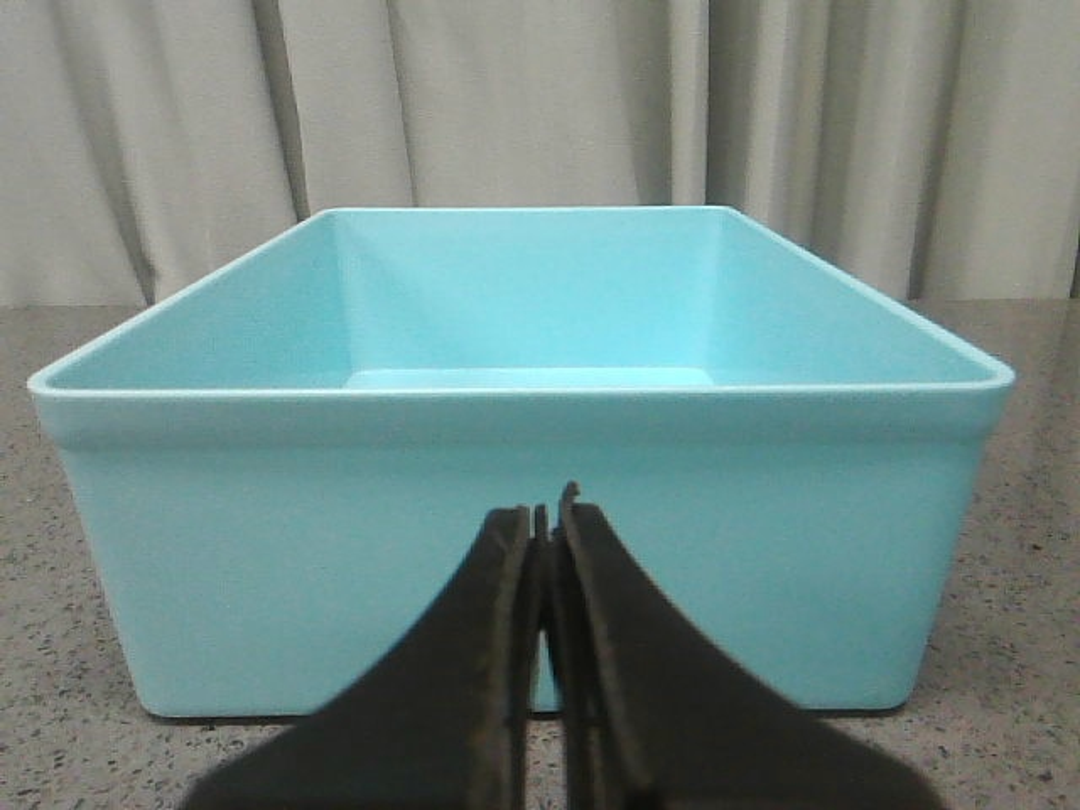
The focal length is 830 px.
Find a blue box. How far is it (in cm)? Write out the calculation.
Position in the image: (291, 442)
Endpoints: (64, 464), (980, 454)
Span in pixels = √((980 - 64)² + (464 - 454)²) = 916 px
Real span ≈ 21.9 cm
Depth = focal length × real span / span in pixels = 830 × 21.9 / 916 = 19.8 cm
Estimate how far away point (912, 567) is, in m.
0.211
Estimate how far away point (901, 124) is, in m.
0.651
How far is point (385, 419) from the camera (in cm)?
19.3
